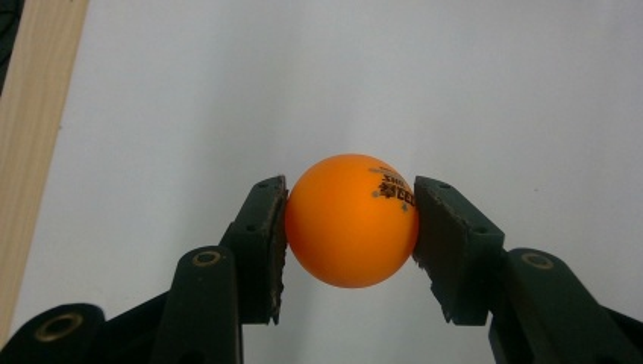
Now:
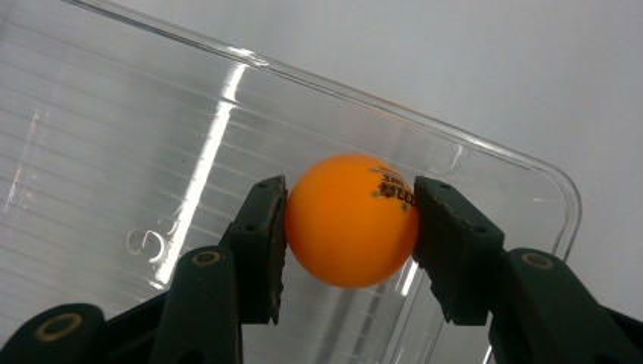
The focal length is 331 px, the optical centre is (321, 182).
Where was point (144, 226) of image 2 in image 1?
out of view
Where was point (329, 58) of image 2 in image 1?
out of view
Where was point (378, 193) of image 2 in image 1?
moved
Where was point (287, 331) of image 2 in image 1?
out of view
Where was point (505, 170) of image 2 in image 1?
out of view
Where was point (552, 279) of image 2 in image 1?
on the gripper
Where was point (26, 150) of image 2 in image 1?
out of view
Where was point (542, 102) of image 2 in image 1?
out of view
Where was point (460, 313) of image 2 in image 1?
on the gripper
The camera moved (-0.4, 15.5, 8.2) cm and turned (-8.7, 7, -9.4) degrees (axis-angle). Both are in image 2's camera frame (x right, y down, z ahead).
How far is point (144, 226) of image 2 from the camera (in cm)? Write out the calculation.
Match in image 1: out of view, so can't triangulate
Depth by eye ≈ 16.1 cm
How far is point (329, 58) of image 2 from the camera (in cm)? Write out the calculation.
Match in image 1: out of view, so can't triangulate
Depth by eye ≈ 15.7 cm
